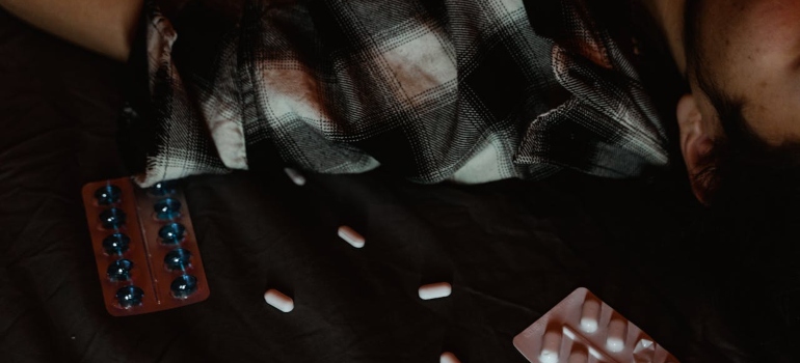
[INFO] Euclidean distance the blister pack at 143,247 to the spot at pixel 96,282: 0.04 m
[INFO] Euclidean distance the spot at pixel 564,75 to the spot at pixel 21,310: 0.33 m
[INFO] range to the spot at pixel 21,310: 0.67 m
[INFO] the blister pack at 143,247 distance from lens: 0.71 m
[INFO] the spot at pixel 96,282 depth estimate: 0.69 m
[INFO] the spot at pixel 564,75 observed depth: 0.69 m
